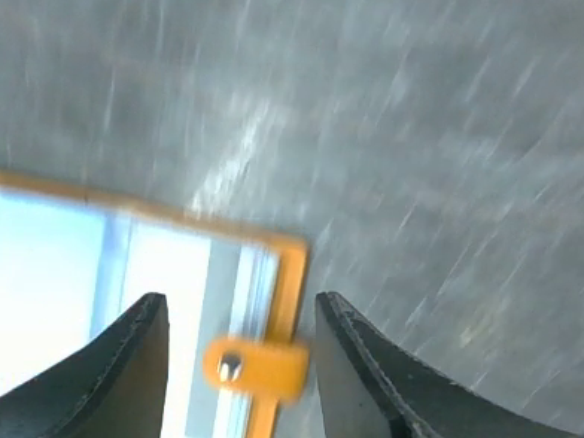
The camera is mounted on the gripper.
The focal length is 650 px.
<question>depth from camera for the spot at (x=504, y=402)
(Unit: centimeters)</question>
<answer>About 25.2 cm.</answer>
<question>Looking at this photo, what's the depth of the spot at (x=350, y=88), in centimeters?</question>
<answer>About 25.9 cm.</answer>
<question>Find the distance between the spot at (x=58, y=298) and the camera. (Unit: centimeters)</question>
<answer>About 27.6 cm.</answer>
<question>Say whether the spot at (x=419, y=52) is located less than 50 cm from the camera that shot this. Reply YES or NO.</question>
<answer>YES.</answer>
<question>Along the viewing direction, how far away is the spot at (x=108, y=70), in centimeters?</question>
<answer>About 27.9 cm.</answer>
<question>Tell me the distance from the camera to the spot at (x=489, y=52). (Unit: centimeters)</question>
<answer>About 24.8 cm.</answer>
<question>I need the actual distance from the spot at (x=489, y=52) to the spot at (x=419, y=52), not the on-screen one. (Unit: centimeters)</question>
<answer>About 2.6 cm.</answer>
